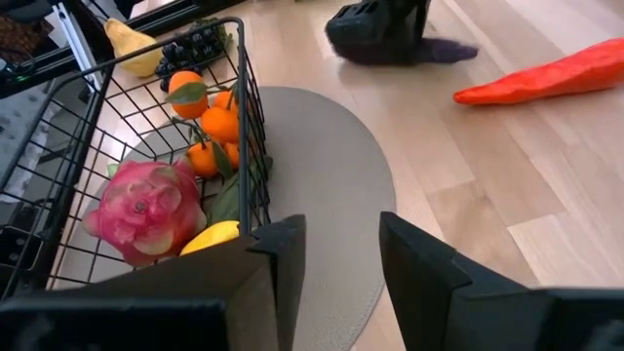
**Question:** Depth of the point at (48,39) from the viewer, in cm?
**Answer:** 222.1

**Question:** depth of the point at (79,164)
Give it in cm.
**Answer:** 45.4

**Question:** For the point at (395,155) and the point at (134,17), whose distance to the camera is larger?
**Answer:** point at (134,17)

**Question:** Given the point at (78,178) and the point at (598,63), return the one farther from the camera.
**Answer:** point at (78,178)

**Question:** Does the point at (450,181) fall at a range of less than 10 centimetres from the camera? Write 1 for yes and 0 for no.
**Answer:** 0

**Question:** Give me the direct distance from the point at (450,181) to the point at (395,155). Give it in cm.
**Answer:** 5.9

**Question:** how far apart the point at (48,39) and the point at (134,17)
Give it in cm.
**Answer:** 226.9

